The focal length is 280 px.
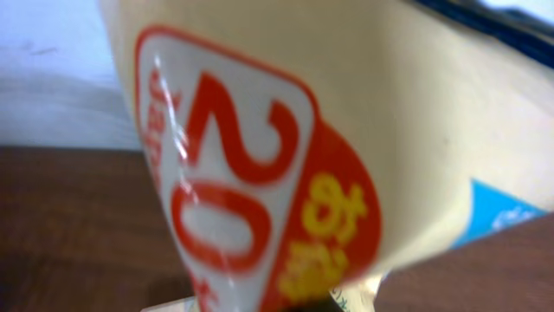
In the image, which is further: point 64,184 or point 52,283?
point 64,184

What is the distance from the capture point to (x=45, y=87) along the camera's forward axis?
0.317 meters

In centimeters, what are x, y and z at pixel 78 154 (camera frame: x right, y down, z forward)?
(-30.4, 0.0, 43.1)

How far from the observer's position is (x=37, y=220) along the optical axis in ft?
1.247

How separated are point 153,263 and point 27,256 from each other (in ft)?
0.580

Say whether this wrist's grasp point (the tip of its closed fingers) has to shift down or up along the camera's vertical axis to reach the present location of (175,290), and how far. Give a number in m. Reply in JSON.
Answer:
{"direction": "down", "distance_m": 0.113}

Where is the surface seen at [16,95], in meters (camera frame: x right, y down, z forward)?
(-0.313, -0.072, 0.338)

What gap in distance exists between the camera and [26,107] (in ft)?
1.178

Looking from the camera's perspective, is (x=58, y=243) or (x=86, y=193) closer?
(x=58, y=243)

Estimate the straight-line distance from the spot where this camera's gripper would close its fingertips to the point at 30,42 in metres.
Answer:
0.315

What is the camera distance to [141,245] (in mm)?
338

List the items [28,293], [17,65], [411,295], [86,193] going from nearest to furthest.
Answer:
[411,295]
[17,65]
[28,293]
[86,193]

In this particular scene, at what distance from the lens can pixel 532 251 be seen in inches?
10.68

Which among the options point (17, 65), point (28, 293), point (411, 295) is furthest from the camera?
point (28, 293)

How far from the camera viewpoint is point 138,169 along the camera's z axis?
1.303ft

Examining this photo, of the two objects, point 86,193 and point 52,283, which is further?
point 86,193

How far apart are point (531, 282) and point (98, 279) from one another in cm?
44.9

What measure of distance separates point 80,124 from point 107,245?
167mm

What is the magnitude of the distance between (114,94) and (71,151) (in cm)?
19.8

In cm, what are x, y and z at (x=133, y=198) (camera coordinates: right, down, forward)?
(-18.8, 5.8, 37.4)

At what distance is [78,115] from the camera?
1.176 feet

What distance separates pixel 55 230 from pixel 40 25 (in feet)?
0.854

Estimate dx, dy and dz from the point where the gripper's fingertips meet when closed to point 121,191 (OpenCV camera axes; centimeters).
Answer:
(-20.9, 1.6, 28.7)

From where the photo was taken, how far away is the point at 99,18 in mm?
226

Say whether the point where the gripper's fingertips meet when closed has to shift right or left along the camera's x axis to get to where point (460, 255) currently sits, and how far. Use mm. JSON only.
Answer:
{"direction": "right", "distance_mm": 187}

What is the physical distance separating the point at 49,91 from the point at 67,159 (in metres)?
0.146

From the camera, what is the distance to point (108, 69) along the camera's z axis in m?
0.278
